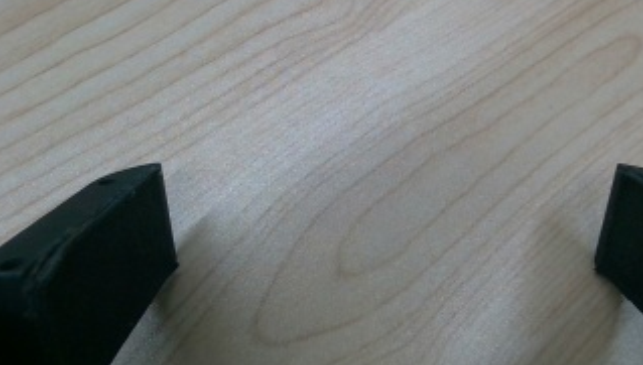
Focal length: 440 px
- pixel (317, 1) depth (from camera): 13 cm
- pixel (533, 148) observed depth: 10 cm
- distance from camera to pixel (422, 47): 12 cm
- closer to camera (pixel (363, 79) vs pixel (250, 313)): pixel (250, 313)
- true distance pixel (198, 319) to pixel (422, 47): 9 cm
